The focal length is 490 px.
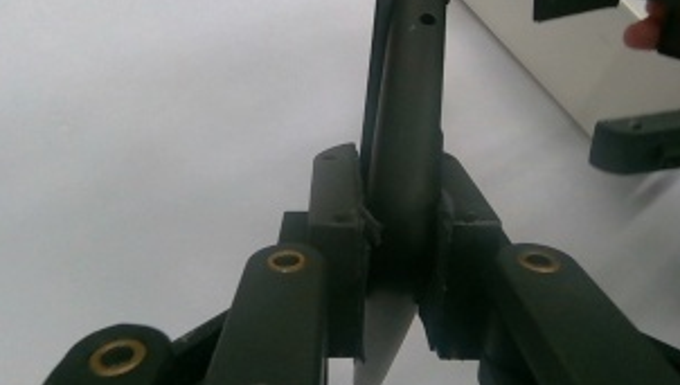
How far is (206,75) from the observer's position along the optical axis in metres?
0.314

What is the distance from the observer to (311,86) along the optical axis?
0.333m

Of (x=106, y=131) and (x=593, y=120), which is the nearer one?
(x=106, y=131)

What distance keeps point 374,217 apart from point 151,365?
0.048 meters

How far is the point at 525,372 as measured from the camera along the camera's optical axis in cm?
7.0

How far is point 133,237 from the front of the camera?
0.848 feet

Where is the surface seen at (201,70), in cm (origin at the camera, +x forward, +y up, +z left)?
(31.5, 8.0, 9.1)

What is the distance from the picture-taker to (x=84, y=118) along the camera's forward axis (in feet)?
0.915

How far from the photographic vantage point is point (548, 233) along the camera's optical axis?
1.099 feet

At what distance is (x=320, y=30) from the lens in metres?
0.357

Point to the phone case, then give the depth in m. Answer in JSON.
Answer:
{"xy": [404, 102], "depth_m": 0.097}

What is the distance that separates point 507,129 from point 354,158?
28.4cm

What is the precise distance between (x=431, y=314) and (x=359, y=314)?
1.5 centimetres

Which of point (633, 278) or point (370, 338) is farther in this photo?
point (633, 278)

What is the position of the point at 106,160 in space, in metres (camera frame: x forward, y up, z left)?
(0.272, 0.018, 0.132)

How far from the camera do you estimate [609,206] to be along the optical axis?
360mm

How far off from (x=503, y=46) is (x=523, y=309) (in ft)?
1.245

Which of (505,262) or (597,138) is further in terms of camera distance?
(597,138)
